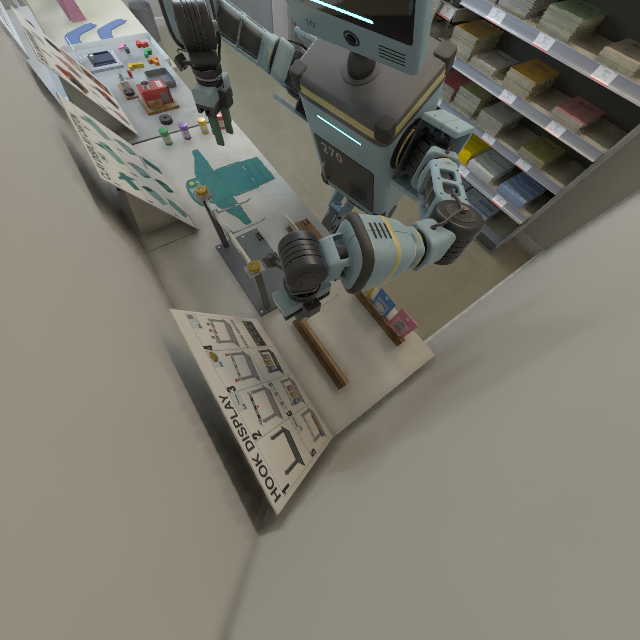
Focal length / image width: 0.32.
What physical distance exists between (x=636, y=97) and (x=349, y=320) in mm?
1742

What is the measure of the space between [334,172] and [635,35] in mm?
1795

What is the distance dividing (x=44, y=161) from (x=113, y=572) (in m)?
0.723

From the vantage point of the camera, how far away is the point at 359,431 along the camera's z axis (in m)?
0.589

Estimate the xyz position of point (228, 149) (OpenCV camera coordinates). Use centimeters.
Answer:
(-41.4, -77.2, 105.1)

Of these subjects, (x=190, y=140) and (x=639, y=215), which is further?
(x=190, y=140)

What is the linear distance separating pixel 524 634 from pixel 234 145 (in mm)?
1424

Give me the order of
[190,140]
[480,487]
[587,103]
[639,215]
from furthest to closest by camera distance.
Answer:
1. [587,103]
2. [190,140]
3. [639,215]
4. [480,487]

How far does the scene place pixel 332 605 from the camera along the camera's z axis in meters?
0.169

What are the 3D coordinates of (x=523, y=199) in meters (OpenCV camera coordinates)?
(1.440, -0.853, 1.642)

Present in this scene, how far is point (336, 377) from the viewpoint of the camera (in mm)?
701

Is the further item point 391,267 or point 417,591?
point 391,267

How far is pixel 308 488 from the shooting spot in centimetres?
44.8

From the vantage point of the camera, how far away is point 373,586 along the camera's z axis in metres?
0.160

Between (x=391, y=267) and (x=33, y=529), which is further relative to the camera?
(x=391, y=267)

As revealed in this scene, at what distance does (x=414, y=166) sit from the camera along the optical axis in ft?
2.099

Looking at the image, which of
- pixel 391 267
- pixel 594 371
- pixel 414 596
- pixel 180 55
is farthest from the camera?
pixel 180 55

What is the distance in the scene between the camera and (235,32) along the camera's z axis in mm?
670

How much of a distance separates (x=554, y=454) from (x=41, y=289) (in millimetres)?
497

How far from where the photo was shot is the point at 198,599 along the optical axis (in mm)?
215

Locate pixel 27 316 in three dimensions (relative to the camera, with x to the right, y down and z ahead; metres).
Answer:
(-0.278, -0.003, 0.221)

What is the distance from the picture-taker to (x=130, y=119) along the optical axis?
3.522ft

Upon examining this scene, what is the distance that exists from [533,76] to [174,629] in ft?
7.972
